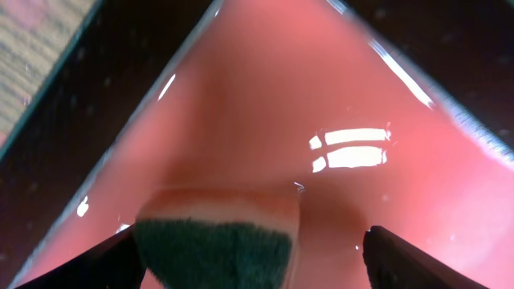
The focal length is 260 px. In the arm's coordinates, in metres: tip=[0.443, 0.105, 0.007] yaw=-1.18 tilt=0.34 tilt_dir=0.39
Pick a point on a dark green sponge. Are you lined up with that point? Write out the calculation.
Dark green sponge: at (201, 255)
Spot straight below the gripper: (255, 237)
Offset right in the picture ≈ -0.017 m
Offset up in the picture ≈ 0.001 m
Picture right, in the arm's axes = (cos(yaw), sin(yaw)) = (cos(-1.18), sin(-1.18)) = (0.381, -0.925)
Picture up, in the arm's axes = (-sin(yaw), cos(yaw)) = (0.925, 0.381)
Move = offset right × picture right + offset up × picture up = -0.017 × (0.381, -0.925) + 0.001 × (0.925, 0.381) = (-0.006, 0.016) m
Goal = tip + move = (0.443, 0.105) + (-0.006, 0.016) = (0.437, 0.121) m
Distance to move = √((-0.006)² + 0.016²) = 0.017 m
Lined up (within 0.02 m)? 0.017 < 0.02, so yes
